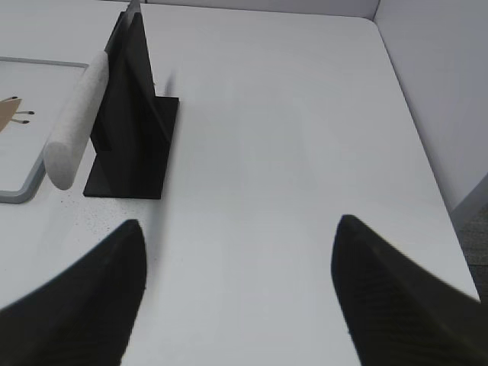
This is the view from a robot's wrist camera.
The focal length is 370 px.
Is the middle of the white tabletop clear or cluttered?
Clear.
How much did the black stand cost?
Can't tell from a photo.
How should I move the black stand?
Hold it steady and keep it level so the white roll-like object on it doesn't fall.
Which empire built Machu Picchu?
The Inca Empire.
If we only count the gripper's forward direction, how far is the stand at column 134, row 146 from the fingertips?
0.268m more.
